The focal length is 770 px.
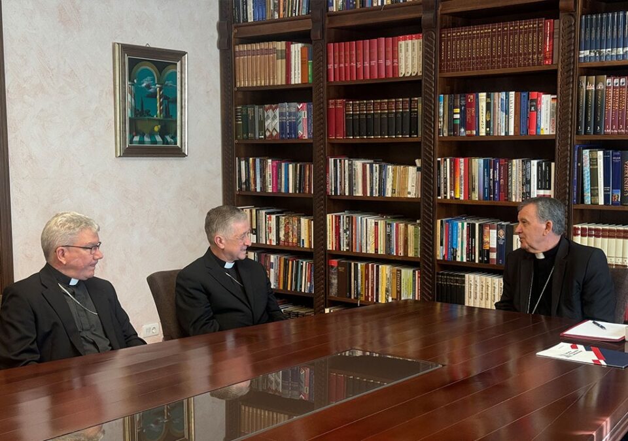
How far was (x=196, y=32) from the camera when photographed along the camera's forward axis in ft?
17.9

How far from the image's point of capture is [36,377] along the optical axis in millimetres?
2336

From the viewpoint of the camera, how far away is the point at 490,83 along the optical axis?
4.82m

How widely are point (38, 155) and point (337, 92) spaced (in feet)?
6.42

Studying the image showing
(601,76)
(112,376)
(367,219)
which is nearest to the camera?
(112,376)

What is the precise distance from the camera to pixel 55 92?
4.63m

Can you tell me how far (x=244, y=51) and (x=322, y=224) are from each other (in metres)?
1.39

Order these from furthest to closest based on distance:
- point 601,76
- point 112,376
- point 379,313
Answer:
point 601,76 → point 379,313 → point 112,376

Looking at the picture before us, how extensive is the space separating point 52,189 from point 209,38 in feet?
5.46

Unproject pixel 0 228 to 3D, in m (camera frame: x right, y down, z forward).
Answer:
(-1.77, 0.05, 4.38)

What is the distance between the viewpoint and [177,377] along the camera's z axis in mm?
2357

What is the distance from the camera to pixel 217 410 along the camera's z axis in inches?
80.9

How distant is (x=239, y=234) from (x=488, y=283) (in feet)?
5.63

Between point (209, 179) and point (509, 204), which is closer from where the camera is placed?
point (509, 204)

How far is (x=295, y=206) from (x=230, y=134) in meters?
0.72

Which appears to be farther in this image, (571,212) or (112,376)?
(571,212)

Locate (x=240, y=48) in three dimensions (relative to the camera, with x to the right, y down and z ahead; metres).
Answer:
(-0.53, -1.24, 5.56)

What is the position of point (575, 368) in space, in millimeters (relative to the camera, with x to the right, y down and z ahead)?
(841, 477, 2484)

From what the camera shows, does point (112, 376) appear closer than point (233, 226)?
Yes

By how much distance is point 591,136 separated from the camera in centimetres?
414

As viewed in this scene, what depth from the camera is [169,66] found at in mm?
5227

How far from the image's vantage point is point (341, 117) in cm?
513

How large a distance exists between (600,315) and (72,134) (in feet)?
10.4
